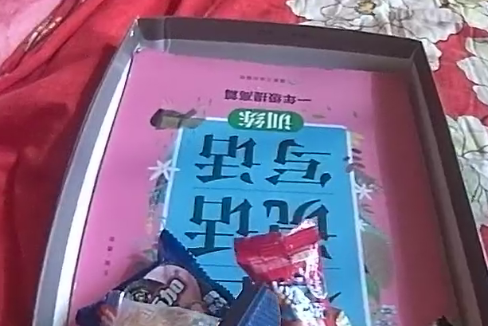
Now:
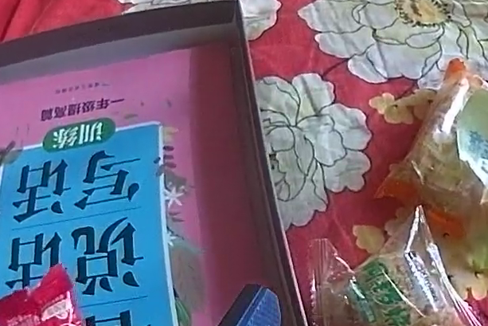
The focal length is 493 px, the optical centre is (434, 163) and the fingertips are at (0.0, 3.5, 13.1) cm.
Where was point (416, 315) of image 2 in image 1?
out of view
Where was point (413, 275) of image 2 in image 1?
out of view
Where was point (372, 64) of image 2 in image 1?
out of view
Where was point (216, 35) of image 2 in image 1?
[396, 67]
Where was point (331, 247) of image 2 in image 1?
out of view
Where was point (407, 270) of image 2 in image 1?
out of view
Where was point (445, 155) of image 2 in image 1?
out of view
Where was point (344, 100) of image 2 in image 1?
out of view
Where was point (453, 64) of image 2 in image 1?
out of view
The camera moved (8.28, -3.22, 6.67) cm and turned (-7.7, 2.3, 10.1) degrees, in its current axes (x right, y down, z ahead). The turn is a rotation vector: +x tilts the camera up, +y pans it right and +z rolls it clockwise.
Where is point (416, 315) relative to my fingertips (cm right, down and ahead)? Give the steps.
In image 1: out of view, so can't triangulate
Depth by eye ≈ 20.6 cm
Right of the camera ≈ -0.8 cm
Down from the camera ≈ 6.6 cm
From the fingertips = (right, down, depth) − fingertips = (-0.8, 6.6, 20.6) − (0.0, 3.5, 13.1) = (-0.8, 3.1, 7.5) cm
If I closed now, would that point be between the fingertips? no
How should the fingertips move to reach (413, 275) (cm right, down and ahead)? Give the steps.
In image 1: out of view, so can't triangulate
Depth by eye ≈ 21.2 cm
Right of the camera = (x − centre x) × depth ÷ focal length = (413 − 434) × 21.2 ÷ 493 = -0.9 cm
Down from the camera = (y − centre y) × depth ÷ focal length = (275 − 163) × 21.2 ÷ 493 = 4.8 cm
From the fingertips = (right, down, depth) − fingertips = (-0.9, 4.8, 21.2) − (0.0, 3.5, 13.1) = (-0.9, 1.3, 8.1) cm
If I closed now, would that point be between the fingertips? no
